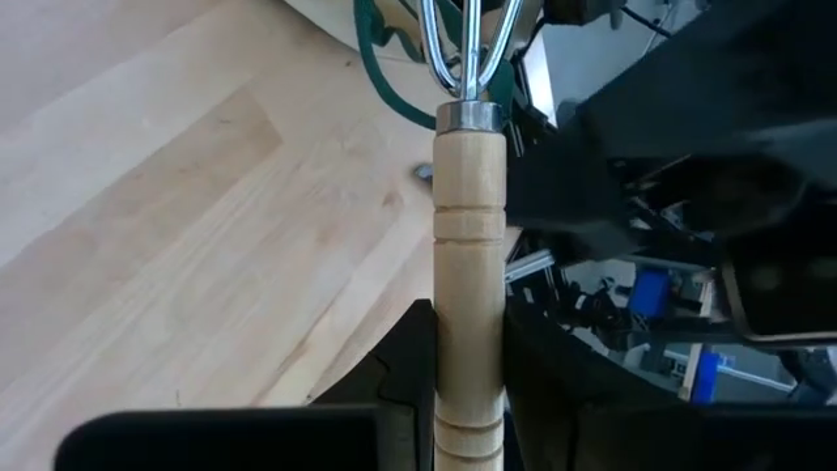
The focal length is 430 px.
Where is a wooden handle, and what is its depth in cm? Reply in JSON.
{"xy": [468, 152], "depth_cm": 8.7}
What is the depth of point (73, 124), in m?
0.220
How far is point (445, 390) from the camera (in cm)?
9.4
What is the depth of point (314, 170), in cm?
34.8
